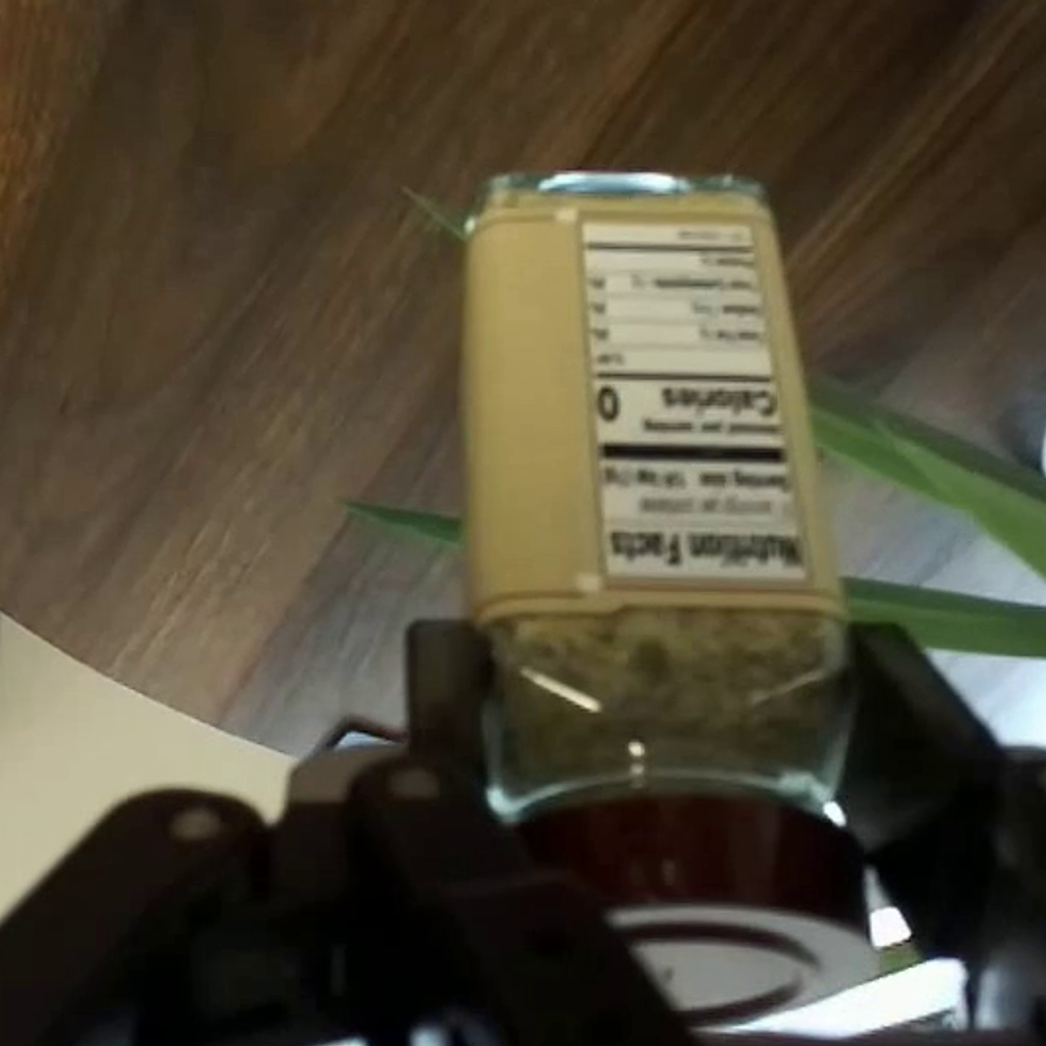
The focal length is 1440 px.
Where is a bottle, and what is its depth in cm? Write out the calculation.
Pixel: (653, 569)
Endpoints: (471, 612), (838, 582)
Size in pixels = sqrt((838 - 471)^2 + (612 - 582)^2) = 368 px
Physical size: about 4.1 cm
Distance from the camera = focal length * physical size / size in pixels = 1440 * 4.1 / 368 = 16.0 cm
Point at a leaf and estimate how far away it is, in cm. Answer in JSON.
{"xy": [956, 621], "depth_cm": 31.2}
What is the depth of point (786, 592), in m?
0.157
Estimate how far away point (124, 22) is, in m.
0.351
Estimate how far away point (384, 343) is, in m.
0.426
